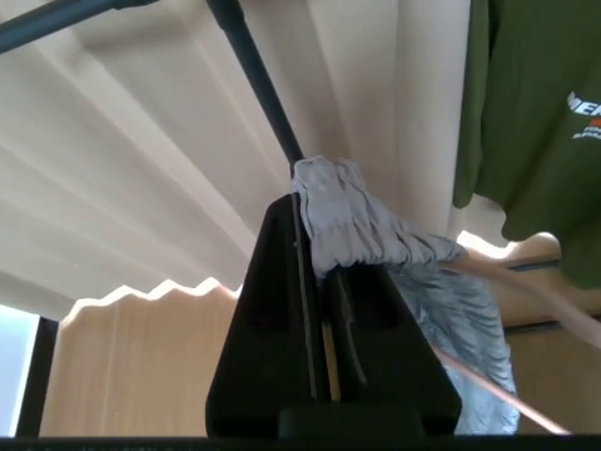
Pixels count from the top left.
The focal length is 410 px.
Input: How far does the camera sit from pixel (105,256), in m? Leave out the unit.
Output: 1.129
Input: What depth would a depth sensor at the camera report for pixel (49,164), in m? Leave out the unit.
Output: 0.686
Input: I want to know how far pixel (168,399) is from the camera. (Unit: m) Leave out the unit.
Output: 1.358
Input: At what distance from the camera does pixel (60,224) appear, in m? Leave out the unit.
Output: 0.946
